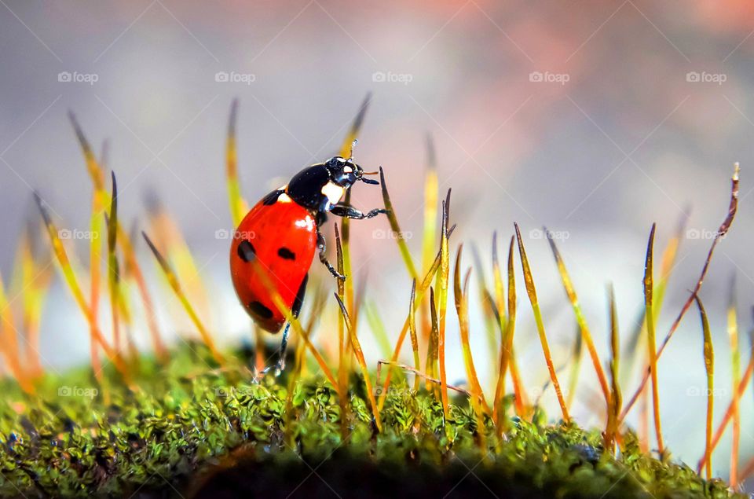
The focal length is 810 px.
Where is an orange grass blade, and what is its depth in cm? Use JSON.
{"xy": [698, 285], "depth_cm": 3.2}
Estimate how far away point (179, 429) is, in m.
0.032
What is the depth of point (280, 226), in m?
0.042
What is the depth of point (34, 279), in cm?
4.1
